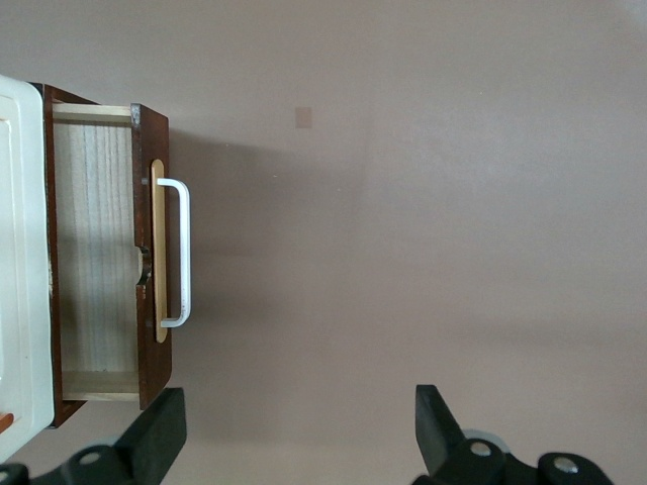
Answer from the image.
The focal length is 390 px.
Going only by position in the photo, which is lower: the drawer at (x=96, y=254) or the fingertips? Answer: The fingertips.
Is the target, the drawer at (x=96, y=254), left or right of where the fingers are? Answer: Left.
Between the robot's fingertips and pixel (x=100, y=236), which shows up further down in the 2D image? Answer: The robot's fingertips.
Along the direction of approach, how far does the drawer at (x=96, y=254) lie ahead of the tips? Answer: 10.8 in.
